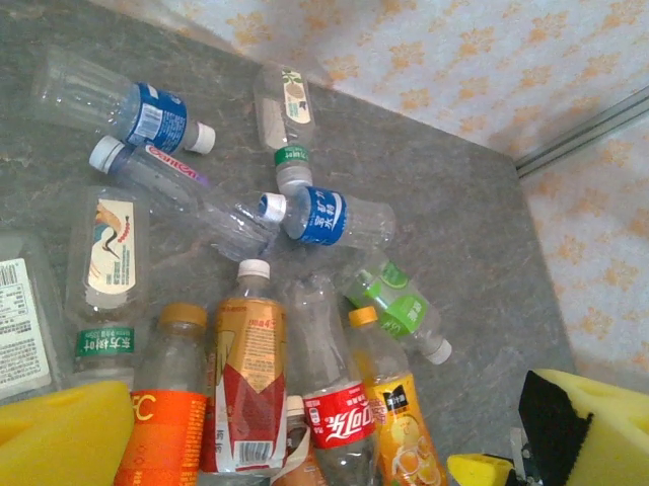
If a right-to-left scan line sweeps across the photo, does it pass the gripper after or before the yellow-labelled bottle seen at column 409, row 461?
after

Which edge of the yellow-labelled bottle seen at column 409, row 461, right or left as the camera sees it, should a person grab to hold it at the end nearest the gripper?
left

